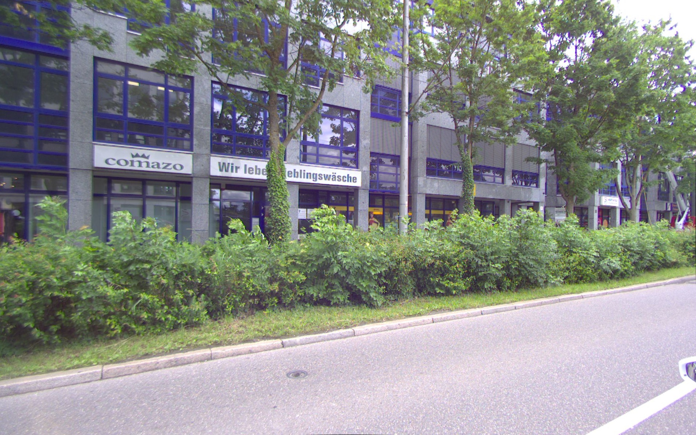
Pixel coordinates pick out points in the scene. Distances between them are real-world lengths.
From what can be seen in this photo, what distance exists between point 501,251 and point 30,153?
572 inches

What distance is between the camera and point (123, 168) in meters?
12.5

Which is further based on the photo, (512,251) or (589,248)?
(589,248)

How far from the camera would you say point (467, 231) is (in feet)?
24.9

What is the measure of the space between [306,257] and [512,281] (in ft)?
16.6

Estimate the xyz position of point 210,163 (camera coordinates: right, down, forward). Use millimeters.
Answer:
(-5403, -2112, 13788)

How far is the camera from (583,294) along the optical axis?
26.7ft

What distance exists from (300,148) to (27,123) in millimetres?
9430

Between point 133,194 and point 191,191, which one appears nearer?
point 191,191

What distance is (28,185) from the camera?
13503mm

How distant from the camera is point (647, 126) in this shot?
21645 mm

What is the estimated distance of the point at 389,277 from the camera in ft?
21.6

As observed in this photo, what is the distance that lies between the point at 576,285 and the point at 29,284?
10.0 meters

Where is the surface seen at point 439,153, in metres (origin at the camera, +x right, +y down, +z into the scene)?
(5.04, -3.68, 20.36)

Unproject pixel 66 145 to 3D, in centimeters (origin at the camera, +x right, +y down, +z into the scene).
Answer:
(-930, -236, 1166)

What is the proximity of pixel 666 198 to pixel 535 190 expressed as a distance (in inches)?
900

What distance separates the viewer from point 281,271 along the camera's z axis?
18.1ft

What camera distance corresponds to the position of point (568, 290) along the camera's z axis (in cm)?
803

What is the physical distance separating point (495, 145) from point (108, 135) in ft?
68.2

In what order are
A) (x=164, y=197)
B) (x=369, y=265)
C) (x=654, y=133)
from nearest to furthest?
(x=369, y=265), (x=164, y=197), (x=654, y=133)

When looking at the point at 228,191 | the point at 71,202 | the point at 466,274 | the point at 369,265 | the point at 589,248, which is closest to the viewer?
the point at 369,265

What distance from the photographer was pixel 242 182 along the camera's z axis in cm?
1724
